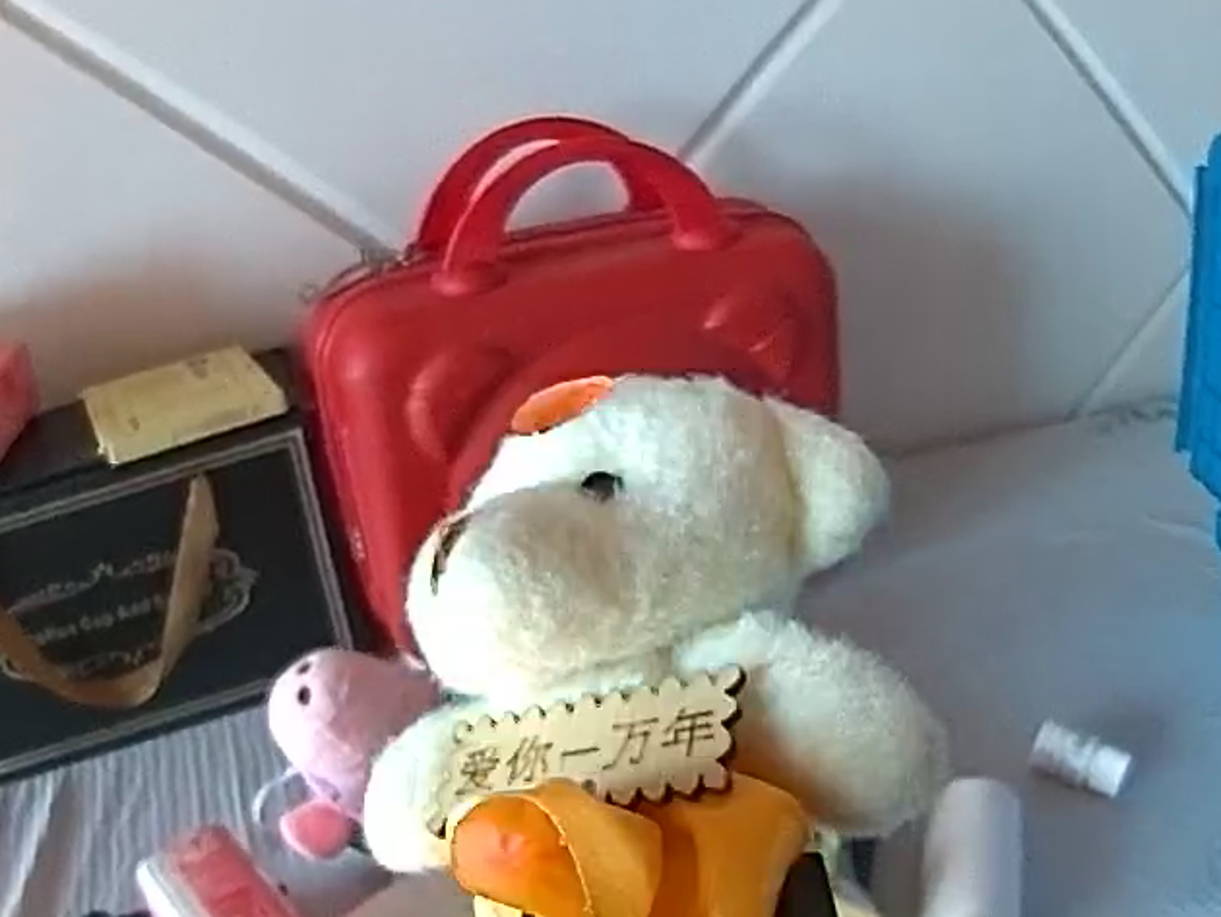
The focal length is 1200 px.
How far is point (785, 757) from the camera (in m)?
0.120
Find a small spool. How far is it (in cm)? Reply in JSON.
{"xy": [970, 848], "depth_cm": 52.3}
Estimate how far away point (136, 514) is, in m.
0.600
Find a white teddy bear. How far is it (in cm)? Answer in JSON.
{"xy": [634, 541], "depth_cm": 12.9}
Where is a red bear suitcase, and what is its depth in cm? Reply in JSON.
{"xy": [419, 349], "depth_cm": 59.2}
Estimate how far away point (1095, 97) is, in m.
0.841
